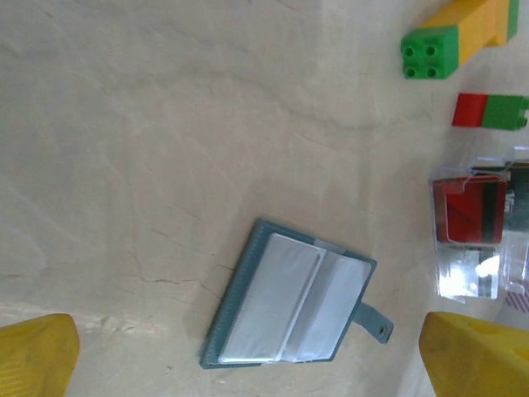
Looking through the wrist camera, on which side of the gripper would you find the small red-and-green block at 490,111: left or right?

right

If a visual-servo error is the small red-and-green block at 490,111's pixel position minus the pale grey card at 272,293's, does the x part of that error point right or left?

right

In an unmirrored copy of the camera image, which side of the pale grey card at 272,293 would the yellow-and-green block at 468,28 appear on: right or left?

right

